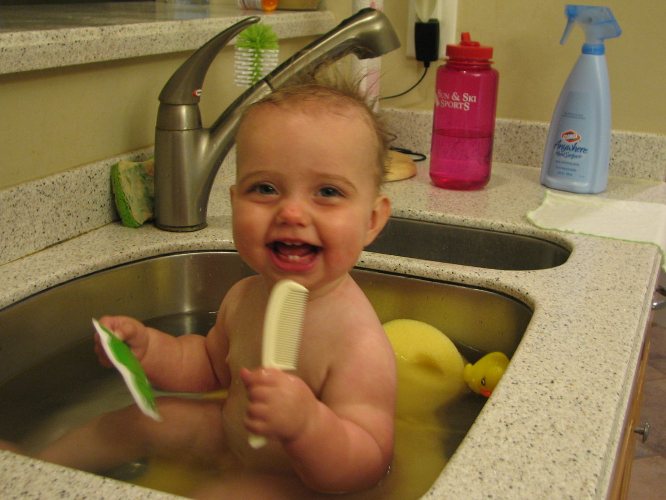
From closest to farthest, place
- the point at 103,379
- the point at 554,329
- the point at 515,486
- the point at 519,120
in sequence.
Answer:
the point at 515,486, the point at 554,329, the point at 103,379, the point at 519,120

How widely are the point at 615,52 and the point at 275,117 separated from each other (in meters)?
0.93

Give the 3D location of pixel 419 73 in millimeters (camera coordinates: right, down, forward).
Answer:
(191, -388, 1557)

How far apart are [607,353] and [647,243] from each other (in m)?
0.40

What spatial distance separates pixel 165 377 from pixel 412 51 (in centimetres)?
97

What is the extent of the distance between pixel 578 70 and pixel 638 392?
1.87ft

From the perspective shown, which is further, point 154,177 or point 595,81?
point 595,81

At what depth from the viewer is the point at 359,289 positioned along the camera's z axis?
2.67 ft

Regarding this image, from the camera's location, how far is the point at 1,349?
31.6 inches

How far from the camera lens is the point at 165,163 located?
1.02 metres

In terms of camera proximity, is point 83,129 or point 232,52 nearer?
point 83,129

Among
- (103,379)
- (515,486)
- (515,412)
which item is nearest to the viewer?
(515,486)

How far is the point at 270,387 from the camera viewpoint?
22.0 inches

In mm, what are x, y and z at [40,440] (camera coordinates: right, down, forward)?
(-322, 210, 773)

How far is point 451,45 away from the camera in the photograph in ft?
4.35

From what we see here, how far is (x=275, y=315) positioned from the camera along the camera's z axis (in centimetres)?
58

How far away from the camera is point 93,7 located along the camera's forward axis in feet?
4.43

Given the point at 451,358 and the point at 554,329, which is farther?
the point at 451,358

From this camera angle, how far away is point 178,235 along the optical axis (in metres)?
1.05

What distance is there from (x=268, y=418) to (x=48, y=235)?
21.6 inches

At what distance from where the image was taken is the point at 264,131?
689 millimetres

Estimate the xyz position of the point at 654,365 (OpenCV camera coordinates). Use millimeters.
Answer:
(1128, 406, 2486)

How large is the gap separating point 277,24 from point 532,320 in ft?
2.77
